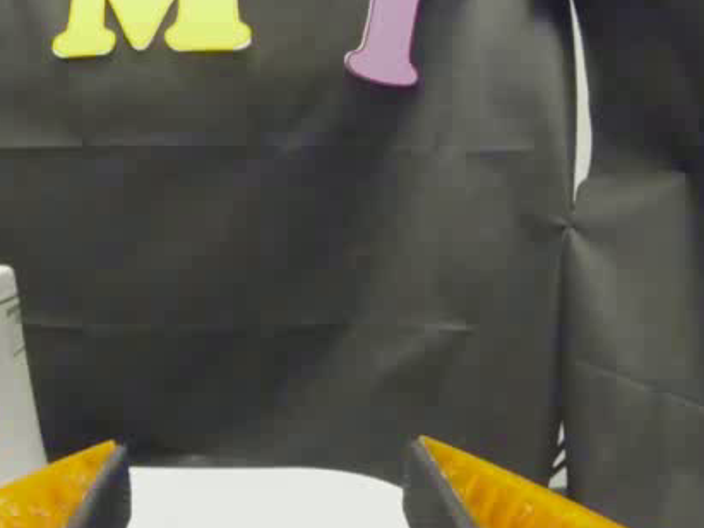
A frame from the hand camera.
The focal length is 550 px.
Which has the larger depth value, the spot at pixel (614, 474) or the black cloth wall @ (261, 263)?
The black cloth wall @ (261, 263).
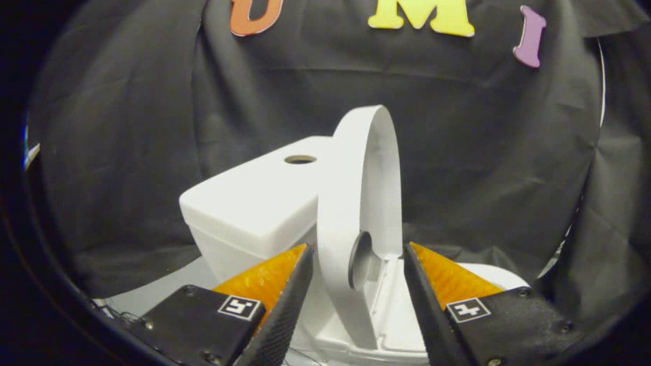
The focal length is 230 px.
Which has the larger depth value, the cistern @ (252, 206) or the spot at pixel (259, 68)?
The spot at pixel (259, 68).
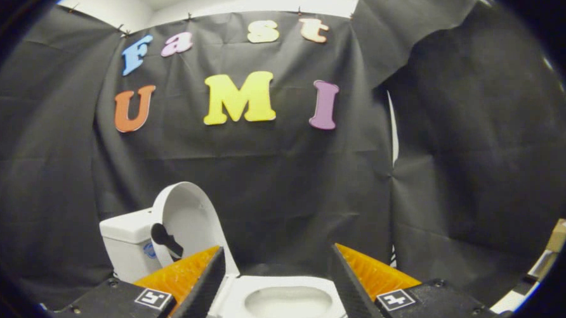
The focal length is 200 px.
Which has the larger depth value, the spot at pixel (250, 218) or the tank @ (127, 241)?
The spot at pixel (250, 218).
